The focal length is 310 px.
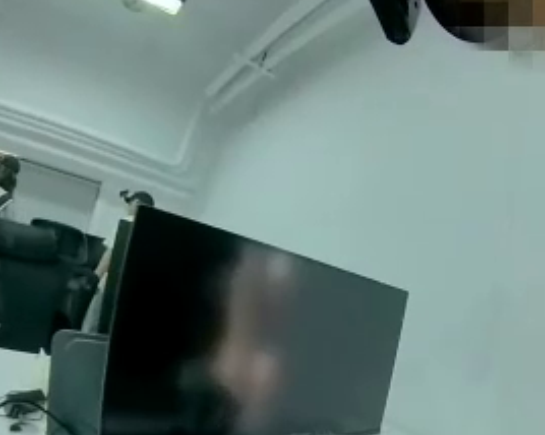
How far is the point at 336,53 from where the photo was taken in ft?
6.882

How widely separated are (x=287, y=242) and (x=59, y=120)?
234.9 centimetres

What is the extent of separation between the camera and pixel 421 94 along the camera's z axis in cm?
133.7

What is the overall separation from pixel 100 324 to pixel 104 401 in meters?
0.239

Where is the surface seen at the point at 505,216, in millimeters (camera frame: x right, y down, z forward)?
(747, -35, 848)

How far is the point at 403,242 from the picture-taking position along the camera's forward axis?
1138 millimetres

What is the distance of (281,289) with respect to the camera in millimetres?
472

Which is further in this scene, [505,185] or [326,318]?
[505,185]

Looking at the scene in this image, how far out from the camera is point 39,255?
4.076 feet

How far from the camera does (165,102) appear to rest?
3047 millimetres

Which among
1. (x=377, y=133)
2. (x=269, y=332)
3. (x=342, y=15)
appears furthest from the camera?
(x=342, y=15)

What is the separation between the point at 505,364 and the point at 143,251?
956mm

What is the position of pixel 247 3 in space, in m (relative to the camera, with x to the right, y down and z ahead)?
(-0.225, -1.726, 2.332)

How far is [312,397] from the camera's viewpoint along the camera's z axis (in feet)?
1.595

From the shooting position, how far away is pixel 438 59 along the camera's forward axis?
1.329 m

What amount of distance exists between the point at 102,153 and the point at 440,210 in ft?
9.539

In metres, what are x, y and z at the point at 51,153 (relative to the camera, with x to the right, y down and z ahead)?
(-2.126, -0.697, 2.746)

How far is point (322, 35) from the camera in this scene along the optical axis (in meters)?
2.385

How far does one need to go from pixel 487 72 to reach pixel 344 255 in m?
1.008

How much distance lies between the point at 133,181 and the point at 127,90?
2.968 ft

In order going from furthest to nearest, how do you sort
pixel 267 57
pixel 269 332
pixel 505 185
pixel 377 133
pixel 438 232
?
pixel 267 57
pixel 377 133
pixel 438 232
pixel 505 185
pixel 269 332

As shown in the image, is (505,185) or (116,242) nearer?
(116,242)

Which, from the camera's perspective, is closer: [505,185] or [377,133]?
[505,185]
